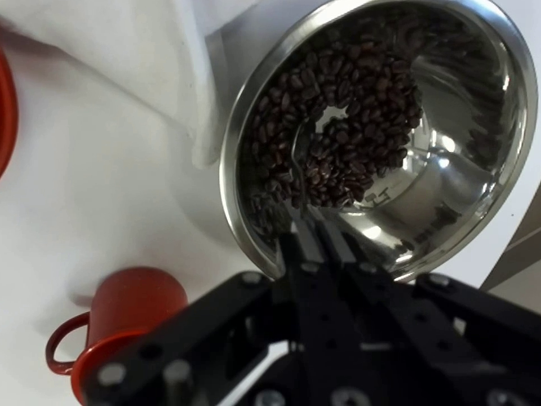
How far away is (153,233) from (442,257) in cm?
21.1

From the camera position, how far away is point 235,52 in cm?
27.9

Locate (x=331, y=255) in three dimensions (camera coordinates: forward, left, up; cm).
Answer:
(14.7, -2.1, -1.8)

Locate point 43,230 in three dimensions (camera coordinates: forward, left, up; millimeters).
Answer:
(300, 172, -21)

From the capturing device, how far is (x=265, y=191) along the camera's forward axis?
278 mm

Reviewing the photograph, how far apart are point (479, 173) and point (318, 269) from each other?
20.9 cm

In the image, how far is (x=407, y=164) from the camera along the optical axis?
0.321 metres

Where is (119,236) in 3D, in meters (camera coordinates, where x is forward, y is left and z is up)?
(0.318, 0.120, -0.026)

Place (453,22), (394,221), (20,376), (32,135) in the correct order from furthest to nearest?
(20,376) → (394,221) → (32,135) → (453,22)

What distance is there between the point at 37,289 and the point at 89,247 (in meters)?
0.058

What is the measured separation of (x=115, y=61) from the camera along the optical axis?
0.727 feet

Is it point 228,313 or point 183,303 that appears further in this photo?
point 183,303

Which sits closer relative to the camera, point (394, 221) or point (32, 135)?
point (32, 135)

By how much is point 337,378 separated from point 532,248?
1621mm

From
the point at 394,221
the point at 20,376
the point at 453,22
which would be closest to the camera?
the point at 453,22

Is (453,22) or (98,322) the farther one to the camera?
(98,322)

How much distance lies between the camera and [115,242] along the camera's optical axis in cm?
31.9

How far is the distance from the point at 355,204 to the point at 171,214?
145 millimetres

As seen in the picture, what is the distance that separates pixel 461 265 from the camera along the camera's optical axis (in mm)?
418

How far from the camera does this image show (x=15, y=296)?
31.8 cm

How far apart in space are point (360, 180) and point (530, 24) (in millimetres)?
168

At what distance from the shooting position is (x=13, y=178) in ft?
0.912

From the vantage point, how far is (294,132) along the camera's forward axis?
283 mm
